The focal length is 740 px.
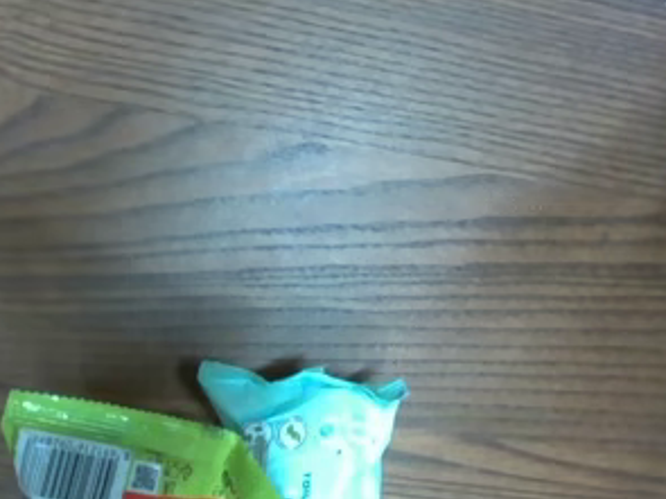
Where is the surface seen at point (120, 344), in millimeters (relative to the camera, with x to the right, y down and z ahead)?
(-91, 40, 305)

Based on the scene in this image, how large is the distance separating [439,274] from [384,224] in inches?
1.33

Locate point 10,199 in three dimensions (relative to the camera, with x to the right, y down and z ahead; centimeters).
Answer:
(-13.3, -2.1, 29.3)

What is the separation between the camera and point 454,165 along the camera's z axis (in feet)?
1.100

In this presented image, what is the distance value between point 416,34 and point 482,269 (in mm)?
107

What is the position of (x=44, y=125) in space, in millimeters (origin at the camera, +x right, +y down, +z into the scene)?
(-119, -51, 295)

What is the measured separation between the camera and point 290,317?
0.321m

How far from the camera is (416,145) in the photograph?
33.1cm

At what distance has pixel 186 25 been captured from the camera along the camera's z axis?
30.7cm

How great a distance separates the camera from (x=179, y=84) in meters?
0.307

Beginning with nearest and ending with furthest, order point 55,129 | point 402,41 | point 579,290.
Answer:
point 55,129
point 402,41
point 579,290

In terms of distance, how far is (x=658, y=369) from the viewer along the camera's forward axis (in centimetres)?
36.2

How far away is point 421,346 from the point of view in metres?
0.335

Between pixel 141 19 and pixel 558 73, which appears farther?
pixel 558 73

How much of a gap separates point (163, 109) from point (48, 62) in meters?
0.050

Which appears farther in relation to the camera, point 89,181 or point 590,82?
point 590,82

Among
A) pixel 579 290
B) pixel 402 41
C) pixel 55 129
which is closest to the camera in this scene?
pixel 55 129

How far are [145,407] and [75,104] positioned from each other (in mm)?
130

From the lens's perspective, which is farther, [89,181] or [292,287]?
[292,287]

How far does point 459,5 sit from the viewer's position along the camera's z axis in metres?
0.333

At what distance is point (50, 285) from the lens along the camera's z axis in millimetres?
298

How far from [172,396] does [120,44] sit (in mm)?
149

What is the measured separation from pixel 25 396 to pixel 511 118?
0.236m
